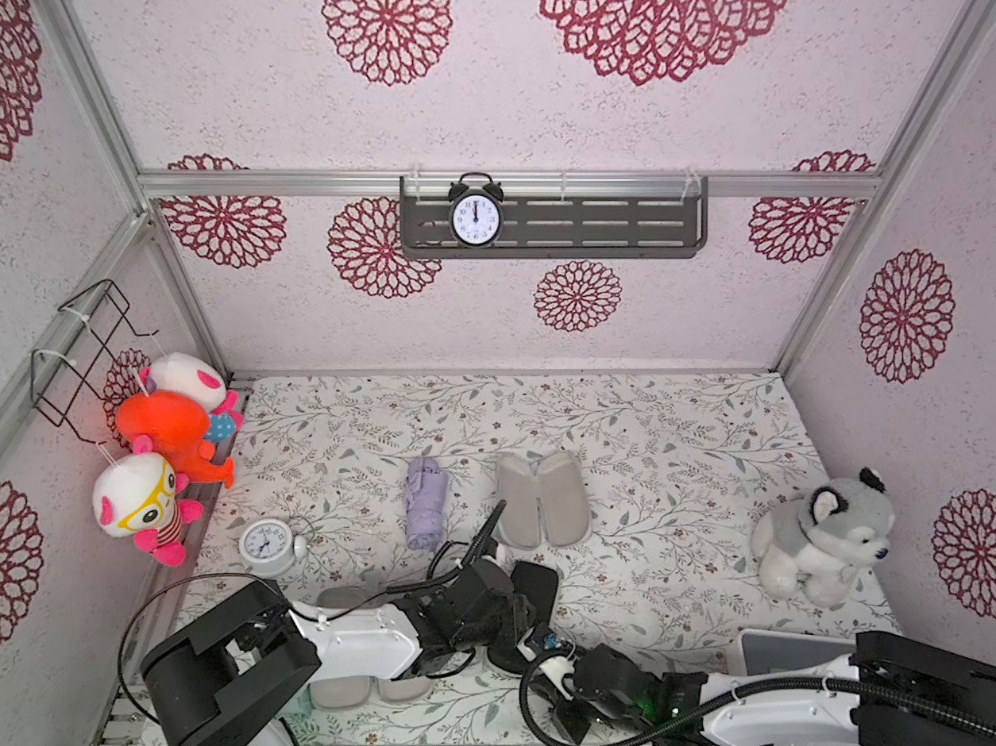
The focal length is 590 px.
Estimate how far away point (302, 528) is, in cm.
100.7
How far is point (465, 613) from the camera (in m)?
0.68
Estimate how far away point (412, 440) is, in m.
1.13
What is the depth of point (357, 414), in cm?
117.9
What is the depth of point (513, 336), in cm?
122.6
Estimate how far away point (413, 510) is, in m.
0.99
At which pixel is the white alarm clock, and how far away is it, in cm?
(268, 546), 94.6 cm
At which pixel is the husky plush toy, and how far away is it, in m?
(810, 548), 0.860 m
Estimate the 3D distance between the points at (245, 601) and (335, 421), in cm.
70.3
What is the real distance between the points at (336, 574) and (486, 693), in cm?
30.2
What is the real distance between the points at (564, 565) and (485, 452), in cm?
26.3
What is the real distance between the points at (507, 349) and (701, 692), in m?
0.79
